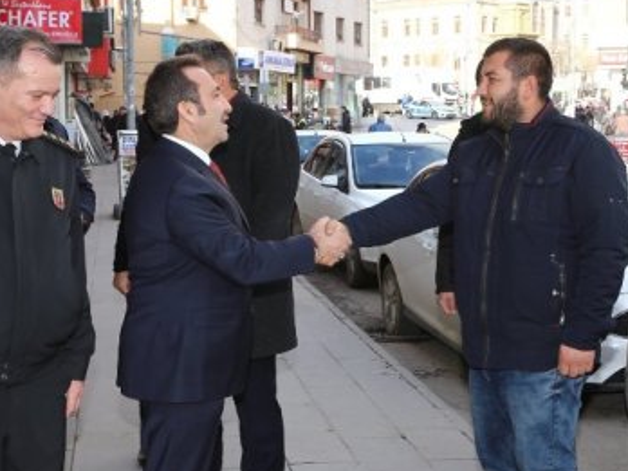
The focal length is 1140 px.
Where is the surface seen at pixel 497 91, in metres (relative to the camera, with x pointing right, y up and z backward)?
(0.61, 0.48, -3.79)

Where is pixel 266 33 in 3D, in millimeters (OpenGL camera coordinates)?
(-2421, 10318, -58568)

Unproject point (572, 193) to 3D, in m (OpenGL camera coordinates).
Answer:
(0.84, 0.14, -3.67)

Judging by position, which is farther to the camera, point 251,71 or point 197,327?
point 251,71

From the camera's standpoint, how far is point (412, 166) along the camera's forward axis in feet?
40.2

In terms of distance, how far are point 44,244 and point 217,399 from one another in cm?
76

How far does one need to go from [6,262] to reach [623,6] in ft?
176

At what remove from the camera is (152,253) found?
11.9 feet

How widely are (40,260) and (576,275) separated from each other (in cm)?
168

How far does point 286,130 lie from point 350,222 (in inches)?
31.2

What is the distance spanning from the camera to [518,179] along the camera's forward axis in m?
3.73

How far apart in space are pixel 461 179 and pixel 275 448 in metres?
1.54

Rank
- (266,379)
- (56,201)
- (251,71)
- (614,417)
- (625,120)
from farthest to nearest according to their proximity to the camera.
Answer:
(251,71) → (625,120) → (614,417) → (266,379) → (56,201)

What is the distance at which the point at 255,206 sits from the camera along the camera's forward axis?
15.9 feet

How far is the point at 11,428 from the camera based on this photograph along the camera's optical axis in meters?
3.38

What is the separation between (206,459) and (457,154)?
1.37 meters

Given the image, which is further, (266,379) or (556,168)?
(266,379)

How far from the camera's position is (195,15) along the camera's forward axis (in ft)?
185

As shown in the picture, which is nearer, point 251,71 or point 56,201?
point 56,201

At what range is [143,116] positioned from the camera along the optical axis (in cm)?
389

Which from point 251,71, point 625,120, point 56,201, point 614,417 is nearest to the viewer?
point 56,201

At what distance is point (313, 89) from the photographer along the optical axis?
65.2 m

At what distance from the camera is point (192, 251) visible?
351 centimetres
